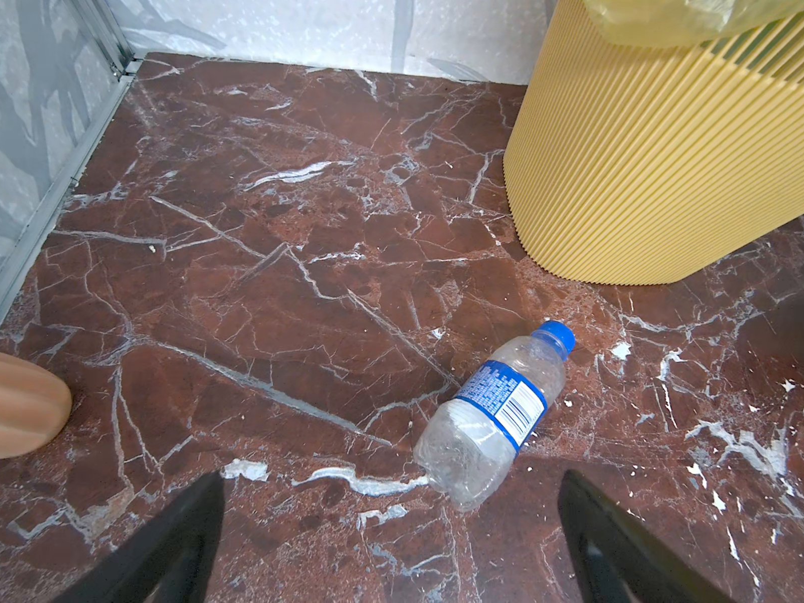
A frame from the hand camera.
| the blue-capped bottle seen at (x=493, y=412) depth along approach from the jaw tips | 4.3in |
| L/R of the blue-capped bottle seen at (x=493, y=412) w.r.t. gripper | right |
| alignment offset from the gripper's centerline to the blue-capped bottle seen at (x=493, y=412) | right 2.8in, then down 3.0in |
